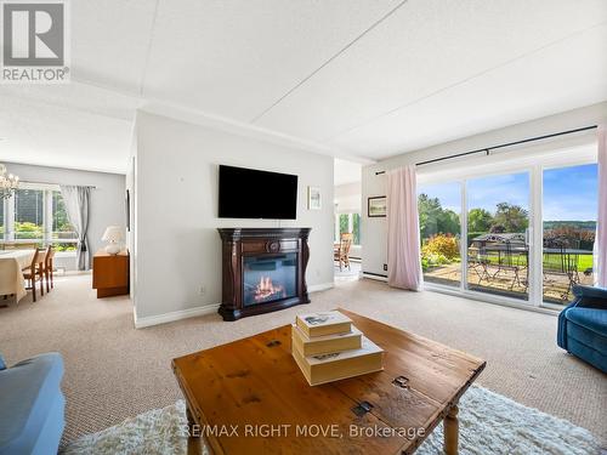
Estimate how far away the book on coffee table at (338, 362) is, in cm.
103.1
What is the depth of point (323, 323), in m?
1.087
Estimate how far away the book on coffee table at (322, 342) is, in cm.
105.7
